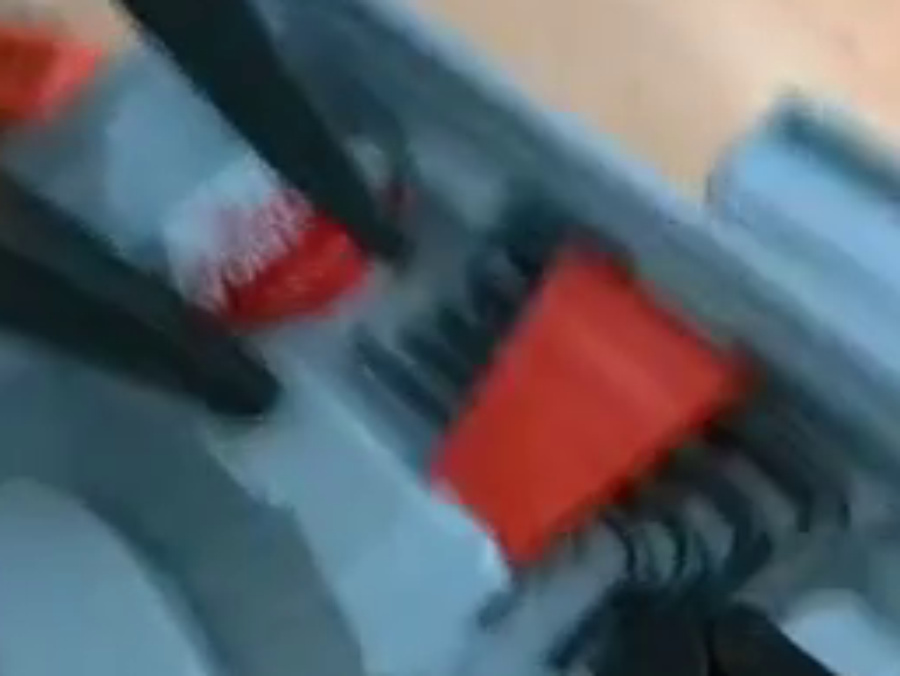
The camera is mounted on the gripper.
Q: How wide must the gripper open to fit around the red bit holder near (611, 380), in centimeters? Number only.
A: 3.5
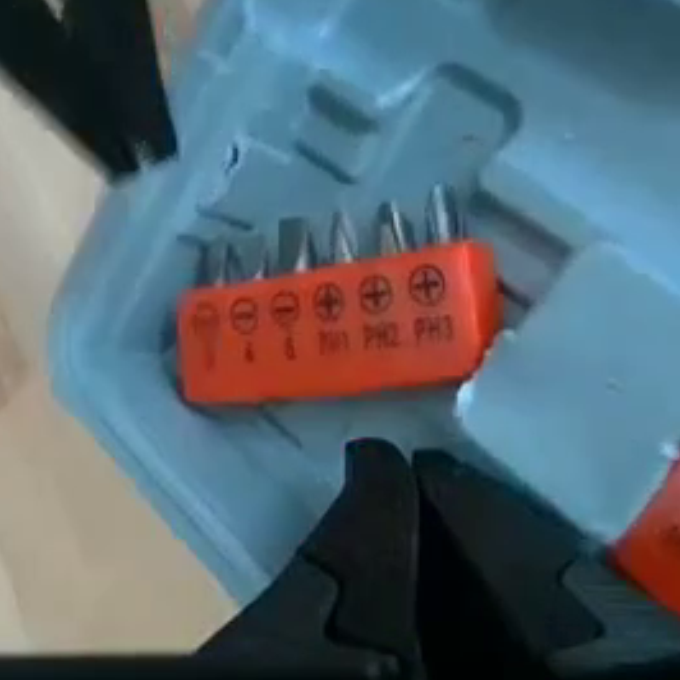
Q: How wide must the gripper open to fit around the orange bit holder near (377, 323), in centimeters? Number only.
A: 1.7
